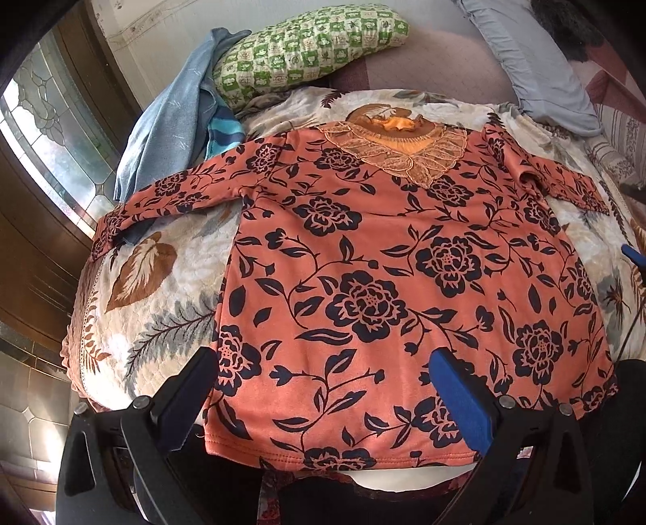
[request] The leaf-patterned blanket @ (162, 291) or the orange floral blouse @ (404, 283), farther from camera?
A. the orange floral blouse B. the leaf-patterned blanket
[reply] B
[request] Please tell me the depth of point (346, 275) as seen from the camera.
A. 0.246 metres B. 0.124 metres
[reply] A
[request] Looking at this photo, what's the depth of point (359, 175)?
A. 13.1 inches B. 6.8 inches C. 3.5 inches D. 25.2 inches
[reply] A
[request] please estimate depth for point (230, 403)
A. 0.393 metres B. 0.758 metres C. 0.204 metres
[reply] C
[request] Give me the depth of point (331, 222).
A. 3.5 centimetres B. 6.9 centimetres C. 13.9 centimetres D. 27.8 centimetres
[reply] D
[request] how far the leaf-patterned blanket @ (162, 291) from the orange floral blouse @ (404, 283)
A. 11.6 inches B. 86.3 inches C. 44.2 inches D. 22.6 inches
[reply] A
